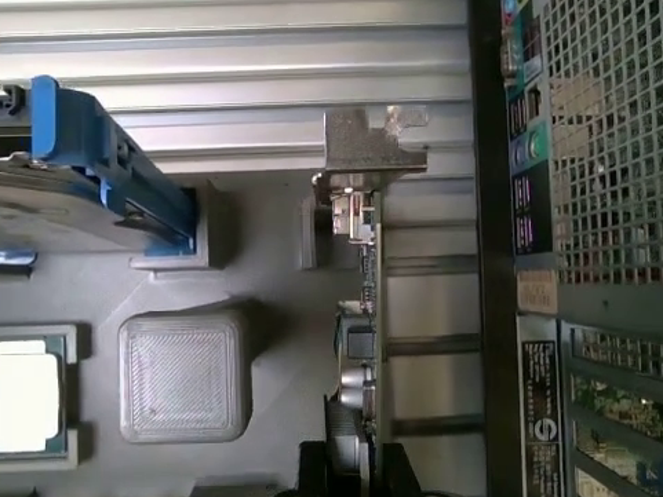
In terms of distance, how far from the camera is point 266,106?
0.27m

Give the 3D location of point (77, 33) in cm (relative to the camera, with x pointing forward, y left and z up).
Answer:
(27.0, 12.9, 11.0)

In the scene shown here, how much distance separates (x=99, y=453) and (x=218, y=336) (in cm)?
17.2

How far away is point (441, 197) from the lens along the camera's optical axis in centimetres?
27.4

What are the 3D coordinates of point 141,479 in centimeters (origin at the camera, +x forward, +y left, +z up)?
(24.8, 8.9, -10.8)

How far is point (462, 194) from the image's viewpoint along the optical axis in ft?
0.90

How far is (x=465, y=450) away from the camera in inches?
10.44

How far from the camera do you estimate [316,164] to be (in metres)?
0.27

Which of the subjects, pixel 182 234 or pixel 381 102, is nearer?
pixel 182 234

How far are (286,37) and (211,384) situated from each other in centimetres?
21.0

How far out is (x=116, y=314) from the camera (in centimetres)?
25.4

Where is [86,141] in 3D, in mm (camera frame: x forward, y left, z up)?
(110, 51, 22)

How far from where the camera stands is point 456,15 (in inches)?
11.07

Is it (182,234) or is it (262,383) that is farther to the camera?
(262,383)

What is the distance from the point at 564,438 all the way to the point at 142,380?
0.20m

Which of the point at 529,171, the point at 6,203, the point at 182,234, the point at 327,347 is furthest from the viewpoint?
the point at 327,347

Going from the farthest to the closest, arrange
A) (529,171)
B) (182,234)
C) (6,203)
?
(529,171), (182,234), (6,203)

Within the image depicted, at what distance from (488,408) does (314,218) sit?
11.8cm

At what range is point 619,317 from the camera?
0.565 feet

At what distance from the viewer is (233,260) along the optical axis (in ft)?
0.85

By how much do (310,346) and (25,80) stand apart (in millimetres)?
196

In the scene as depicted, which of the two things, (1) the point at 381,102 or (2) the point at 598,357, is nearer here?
(2) the point at 598,357

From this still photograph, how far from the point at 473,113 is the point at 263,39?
0.11 meters
